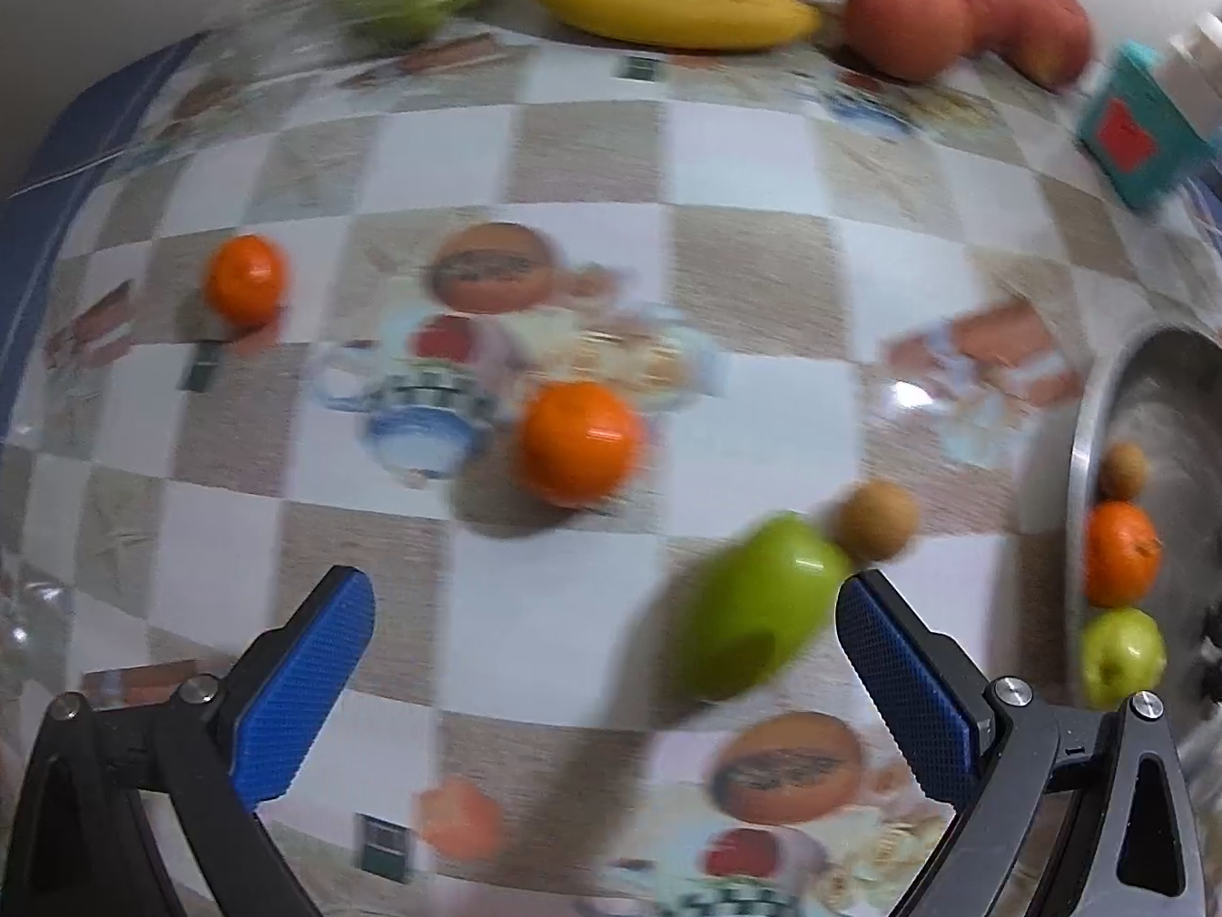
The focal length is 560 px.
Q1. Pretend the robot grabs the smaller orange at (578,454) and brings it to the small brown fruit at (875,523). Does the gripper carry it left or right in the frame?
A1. Right

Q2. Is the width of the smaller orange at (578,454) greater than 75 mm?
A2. No

